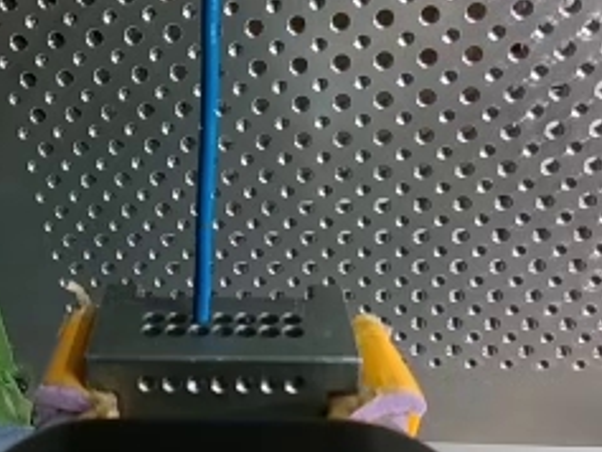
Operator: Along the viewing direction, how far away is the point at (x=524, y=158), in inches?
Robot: About 15.6 in.
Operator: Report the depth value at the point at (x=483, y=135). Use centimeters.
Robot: About 39.0 cm.
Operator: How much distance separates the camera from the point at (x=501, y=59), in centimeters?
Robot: About 36.9 cm.
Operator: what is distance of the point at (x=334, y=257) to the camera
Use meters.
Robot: About 0.434 m.
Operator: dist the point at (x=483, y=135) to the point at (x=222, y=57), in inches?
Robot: About 5.3 in.
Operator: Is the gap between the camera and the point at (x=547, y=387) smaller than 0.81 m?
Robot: Yes.
